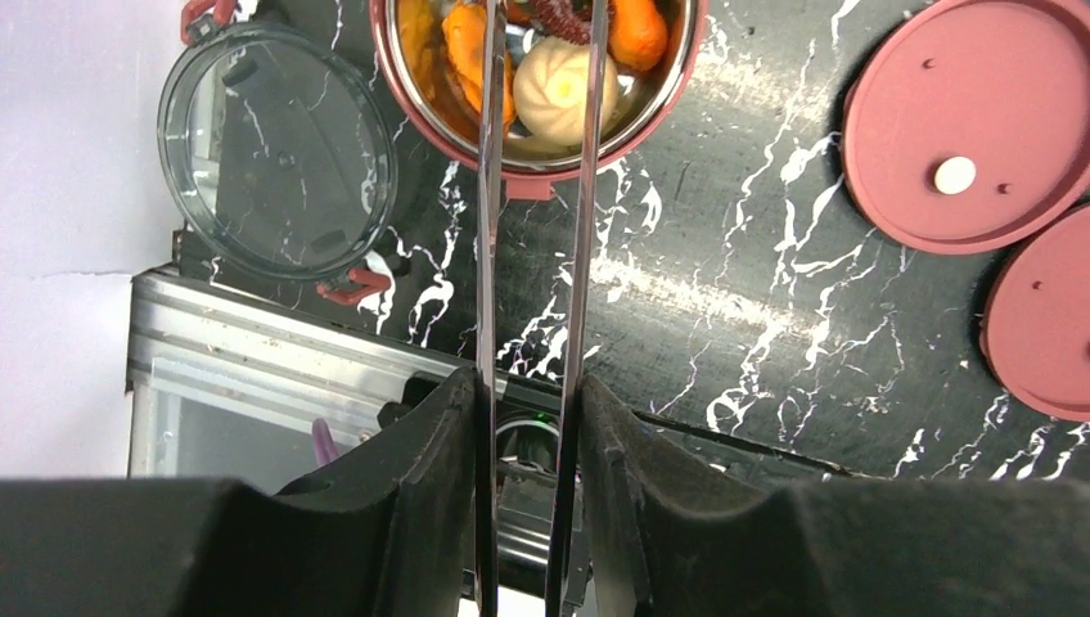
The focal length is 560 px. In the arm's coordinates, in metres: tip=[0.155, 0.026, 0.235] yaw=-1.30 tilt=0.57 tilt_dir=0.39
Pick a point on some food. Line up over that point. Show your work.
Food: at (550, 77)
Where the gripper would land: (555, 237)
Offset right in the image ≈ -0.003 m
Offset up in the image ≈ 0.093 m
Image right, in the arm's axes = (cos(yaw), sin(yaw)) = (cos(-1.30), sin(-1.30)) = (0.267, -0.964)
Image up, in the arm's axes = (-sin(yaw), cos(yaw)) = (0.964, 0.267)
Move = offset right × image right + offset up × image up = -0.003 × (0.267, -0.964) + 0.093 × (0.964, 0.267) = (0.089, 0.028) m
New position = tip + move = (0.155, 0.026) + (0.089, 0.028) = (0.244, 0.054) m
Length of the move = √(0.089² + 0.028²) = 0.093 m
Lined up before the move (within 0.02 m)? 0.093 ≥ 0.02, so no
